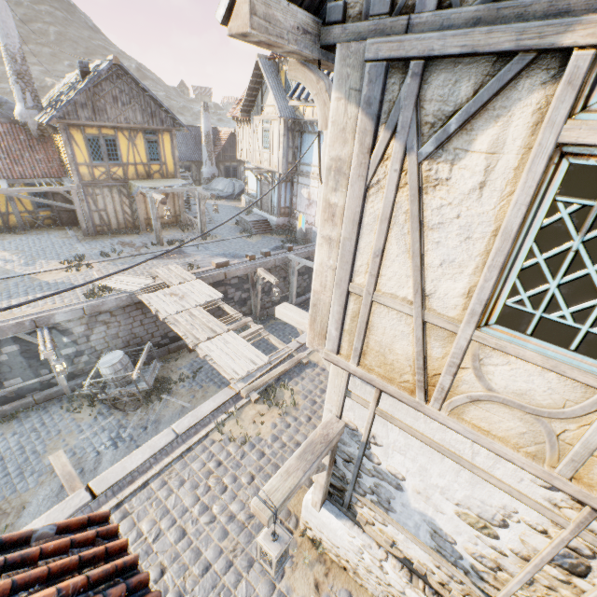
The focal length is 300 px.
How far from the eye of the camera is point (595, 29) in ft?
5.00

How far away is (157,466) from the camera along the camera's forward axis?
6270mm

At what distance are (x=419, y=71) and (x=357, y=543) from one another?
5888 millimetres

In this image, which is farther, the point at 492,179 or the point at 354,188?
the point at 354,188

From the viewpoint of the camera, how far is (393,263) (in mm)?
2695

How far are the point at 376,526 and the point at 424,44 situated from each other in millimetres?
5746

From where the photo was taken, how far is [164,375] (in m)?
13.0

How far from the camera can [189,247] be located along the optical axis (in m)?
17.5

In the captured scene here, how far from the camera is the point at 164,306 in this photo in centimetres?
1130

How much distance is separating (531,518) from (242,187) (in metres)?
31.3

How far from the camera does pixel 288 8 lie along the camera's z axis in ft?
7.06

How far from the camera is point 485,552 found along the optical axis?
134 inches

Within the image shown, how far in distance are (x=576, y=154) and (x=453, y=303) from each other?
3.93 feet

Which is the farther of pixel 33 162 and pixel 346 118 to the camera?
pixel 33 162

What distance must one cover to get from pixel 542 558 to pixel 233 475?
5.15m

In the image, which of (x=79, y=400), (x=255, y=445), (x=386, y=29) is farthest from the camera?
(x=79, y=400)

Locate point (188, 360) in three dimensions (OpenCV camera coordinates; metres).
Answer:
(-5.11, 2.89, 13.93)

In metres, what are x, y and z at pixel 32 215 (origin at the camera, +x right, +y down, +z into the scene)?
(-16.16, -5.06, 18.11)

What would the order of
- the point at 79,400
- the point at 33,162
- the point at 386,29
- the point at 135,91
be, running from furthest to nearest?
the point at 33,162
the point at 135,91
the point at 79,400
the point at 386,29

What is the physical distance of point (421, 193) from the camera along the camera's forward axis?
235 cm

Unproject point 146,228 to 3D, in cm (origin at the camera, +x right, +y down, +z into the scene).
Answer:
(-1005, -467, 1980)

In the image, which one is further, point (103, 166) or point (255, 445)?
point (103, 166)

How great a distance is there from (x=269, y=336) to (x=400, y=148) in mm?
8553
